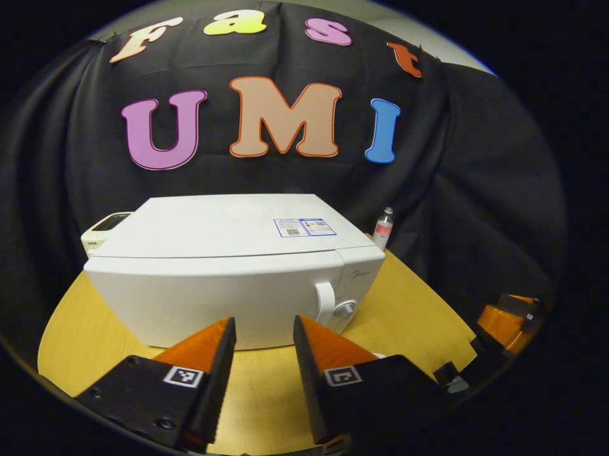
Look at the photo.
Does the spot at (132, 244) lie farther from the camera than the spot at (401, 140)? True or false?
false
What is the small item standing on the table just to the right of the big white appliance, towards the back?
It is a clear bottle with a pinkish-red label or contents.
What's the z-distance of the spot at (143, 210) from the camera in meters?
0.285 metres from the camera.
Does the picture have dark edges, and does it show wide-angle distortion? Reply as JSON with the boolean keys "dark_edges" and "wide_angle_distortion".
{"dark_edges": true, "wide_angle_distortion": true}
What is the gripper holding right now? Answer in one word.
Nothing
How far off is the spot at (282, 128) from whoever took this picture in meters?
About 0.532 metres.
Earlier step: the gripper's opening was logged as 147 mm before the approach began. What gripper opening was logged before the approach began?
147 mm
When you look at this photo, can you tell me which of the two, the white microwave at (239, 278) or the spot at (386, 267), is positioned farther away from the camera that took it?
The spot at (386, 267) lies farther out.
